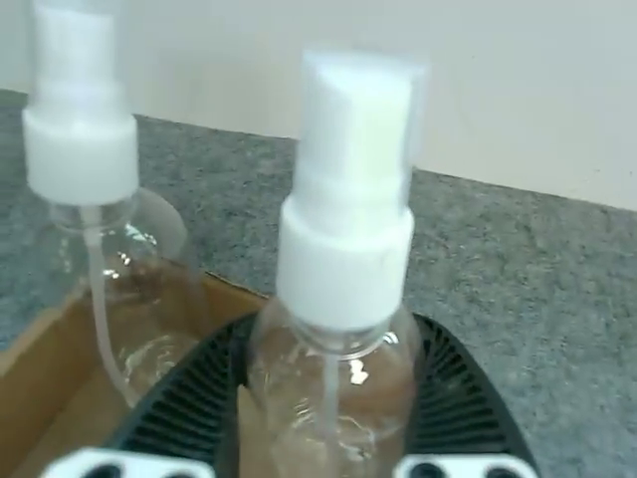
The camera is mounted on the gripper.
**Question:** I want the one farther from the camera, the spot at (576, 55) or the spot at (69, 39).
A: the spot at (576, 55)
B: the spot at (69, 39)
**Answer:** A

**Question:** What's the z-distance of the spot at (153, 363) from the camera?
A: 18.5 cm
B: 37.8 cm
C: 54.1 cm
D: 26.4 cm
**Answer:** A

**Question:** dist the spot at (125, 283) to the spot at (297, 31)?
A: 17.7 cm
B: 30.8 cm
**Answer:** A

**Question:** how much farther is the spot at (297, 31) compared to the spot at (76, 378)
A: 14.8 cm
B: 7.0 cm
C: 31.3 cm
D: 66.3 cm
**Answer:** B

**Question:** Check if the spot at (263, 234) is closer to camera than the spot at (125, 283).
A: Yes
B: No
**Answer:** B

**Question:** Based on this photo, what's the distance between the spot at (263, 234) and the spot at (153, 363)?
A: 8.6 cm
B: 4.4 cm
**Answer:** A

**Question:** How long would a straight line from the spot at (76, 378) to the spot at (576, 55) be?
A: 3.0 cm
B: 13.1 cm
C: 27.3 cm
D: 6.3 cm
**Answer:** C

